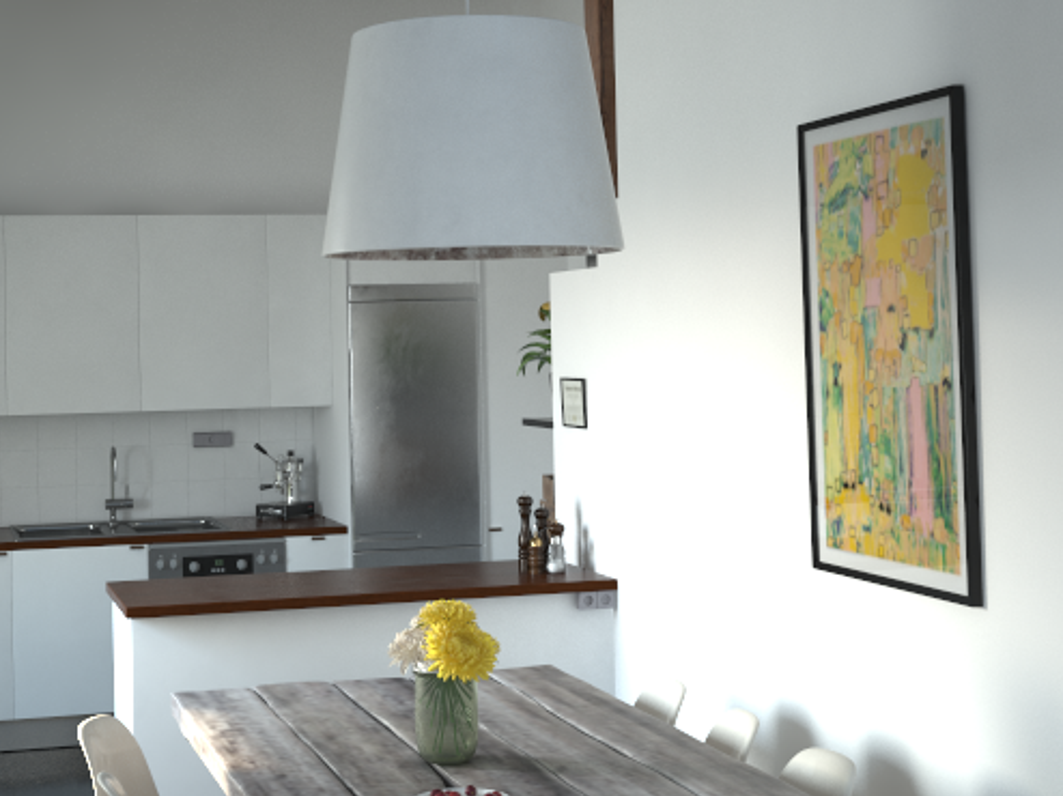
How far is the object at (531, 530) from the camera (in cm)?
689.9
